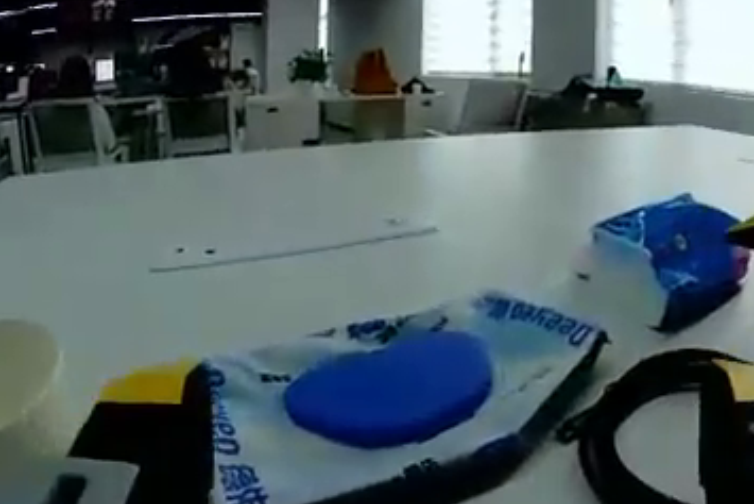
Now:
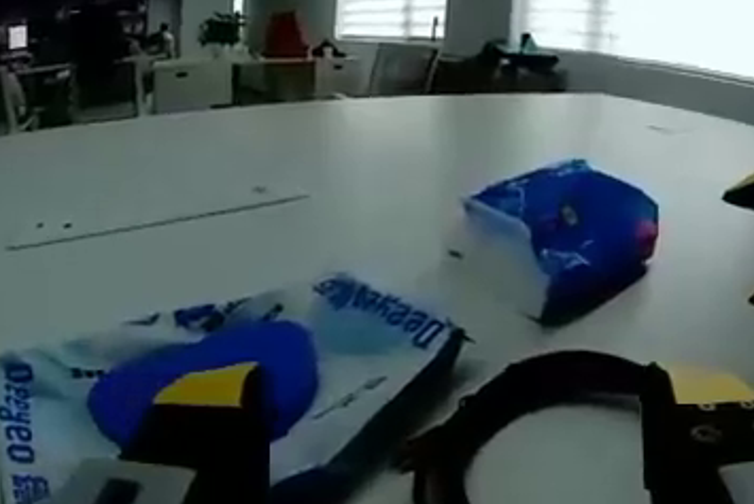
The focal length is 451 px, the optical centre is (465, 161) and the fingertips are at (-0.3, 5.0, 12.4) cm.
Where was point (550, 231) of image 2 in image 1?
[666, 255]
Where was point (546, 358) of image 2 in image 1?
[671, 354]
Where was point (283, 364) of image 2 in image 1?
[461, 363]
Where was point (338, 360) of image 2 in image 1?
[509, 357]
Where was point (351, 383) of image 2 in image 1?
[523, 374]
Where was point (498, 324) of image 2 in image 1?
[627, 330]
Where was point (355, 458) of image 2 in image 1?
[535, 429]
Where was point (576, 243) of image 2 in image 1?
[687, 264]
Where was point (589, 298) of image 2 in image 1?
[699, 309]
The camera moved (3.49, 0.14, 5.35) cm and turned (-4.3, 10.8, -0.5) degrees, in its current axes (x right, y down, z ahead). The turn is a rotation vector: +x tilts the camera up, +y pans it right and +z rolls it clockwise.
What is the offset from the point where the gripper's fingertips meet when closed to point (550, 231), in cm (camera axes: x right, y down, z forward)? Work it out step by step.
Match in image 1: (666, 255)
Lens distortion: too large to triangulate
Depth ≈ 27.1 cm
Right of the camera = (x - centre x) * depth / focal length = (550 - 465) * 27.1 / 451 = 5.1 cm
Down from the camera = (y - centre y) * depth / focal length = (231 - 161) * 27.1 / 451 = 4.2 cm
From the fingertips = (right, down, depth) - fingertips = (5.1, 4.2, 27.1) - (-0.3, 5.0, 12.4) = (5.4, -0.8, 14.7) cm
Between the fingers? no
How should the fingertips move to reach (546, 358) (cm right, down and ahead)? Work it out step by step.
Match in image 1: (671, 354)
Lens distortion: too large to triangulate
Depth ≈ 20.0 cm
Right of the camera ≈ 3.9 cm
Down from the camera ≈ 9.5 cm
From the fingertips = (right, down, depth) - fingertips = (3.9, 9.5, 20.0) - (-0.3, 5.0, 12.4) = (4.2, 4.5, 7.6) cm
Between the fingers? no
